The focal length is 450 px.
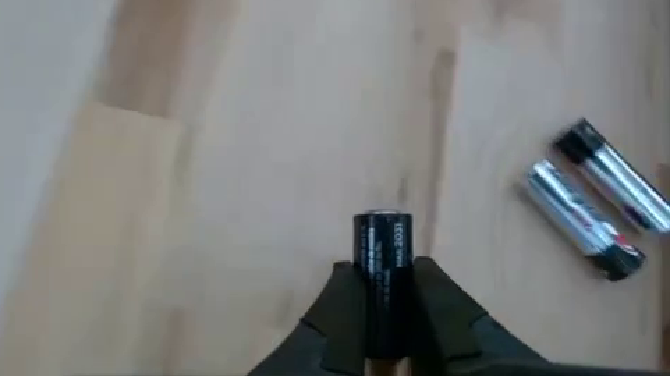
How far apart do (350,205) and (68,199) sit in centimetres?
9.4

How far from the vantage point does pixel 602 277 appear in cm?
16.5

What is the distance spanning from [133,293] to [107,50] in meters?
0.089

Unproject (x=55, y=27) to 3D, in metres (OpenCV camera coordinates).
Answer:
(-0.102, -0.059, 0.163)

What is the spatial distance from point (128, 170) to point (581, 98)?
178 mm

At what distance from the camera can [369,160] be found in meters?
0.166

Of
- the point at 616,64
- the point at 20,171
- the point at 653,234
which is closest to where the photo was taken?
the point at 20,171

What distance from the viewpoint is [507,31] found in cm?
19.3

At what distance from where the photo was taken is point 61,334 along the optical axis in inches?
5.21

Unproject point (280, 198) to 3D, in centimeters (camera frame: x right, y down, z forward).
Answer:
(-1.9, 0.4, 15.6)

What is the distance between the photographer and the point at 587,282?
6.45 inches

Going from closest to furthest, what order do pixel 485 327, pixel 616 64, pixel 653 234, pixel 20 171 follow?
pixel 485 327
pixel 20 171
pixel 653 234
pixel 616 64

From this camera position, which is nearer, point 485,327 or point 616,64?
point 485,327

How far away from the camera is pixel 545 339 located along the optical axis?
0.155 m

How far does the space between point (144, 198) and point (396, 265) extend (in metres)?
0.095

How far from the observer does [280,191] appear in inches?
6.17

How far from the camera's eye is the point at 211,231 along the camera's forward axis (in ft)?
0.489

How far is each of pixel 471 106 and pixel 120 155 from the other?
0.431ft

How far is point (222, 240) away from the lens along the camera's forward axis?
0.488ft

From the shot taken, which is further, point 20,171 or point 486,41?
point 486,41

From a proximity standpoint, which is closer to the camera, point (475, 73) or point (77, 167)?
point (77, 167)

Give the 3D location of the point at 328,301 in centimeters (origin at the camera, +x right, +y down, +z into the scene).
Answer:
(-0.1, 2.1, 8.2)

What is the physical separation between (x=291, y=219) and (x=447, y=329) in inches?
3.59
